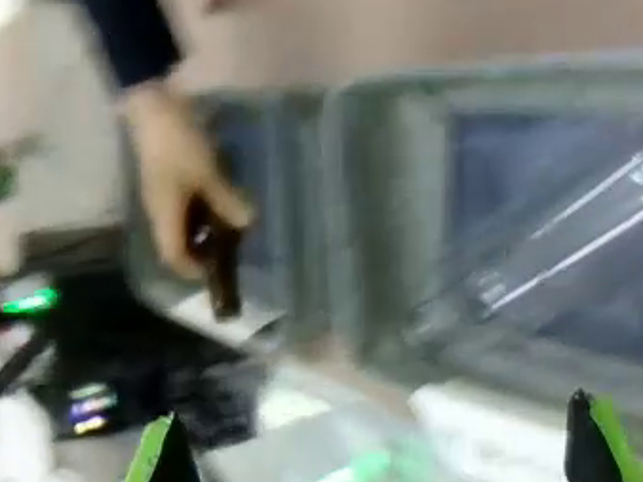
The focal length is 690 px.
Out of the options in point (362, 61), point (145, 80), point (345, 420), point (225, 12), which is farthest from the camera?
point (345, 420)

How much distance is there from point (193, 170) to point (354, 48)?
19.3 centimetres

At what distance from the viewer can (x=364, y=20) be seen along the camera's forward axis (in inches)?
24.17

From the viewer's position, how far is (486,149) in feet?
1.683

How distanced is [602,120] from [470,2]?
0.506 feet

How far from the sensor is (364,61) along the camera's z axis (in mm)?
618

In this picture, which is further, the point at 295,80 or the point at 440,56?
the point at 295,80

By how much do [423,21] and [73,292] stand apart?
5.107 ft

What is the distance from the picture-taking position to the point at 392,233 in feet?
1.778

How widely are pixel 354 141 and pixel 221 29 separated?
0.372 metres

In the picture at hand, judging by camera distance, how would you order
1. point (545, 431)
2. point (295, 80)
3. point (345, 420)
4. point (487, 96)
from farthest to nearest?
point (345, 420)
point (295, 80)
point (487, 96)
point (545, 431)

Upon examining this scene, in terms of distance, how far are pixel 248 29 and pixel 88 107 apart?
1259 millimetres

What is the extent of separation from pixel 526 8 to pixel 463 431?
31.3 cm

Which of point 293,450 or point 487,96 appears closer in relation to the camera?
point 487,96

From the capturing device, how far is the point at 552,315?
0.481 m

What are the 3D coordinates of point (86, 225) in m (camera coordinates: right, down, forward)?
(-0.712, -0.049, 2.023)

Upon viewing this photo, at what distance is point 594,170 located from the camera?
44.7cm

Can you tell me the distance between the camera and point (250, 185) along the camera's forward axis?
74.5 cm

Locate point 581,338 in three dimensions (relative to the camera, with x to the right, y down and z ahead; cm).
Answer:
(18.3, 6.8, 46.3)

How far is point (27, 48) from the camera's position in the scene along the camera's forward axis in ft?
5.066

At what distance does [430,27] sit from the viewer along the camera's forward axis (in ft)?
1.825

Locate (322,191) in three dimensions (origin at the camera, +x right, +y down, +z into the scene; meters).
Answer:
(0.001, -0.042, 0.582)

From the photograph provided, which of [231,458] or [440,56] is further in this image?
[231,458]
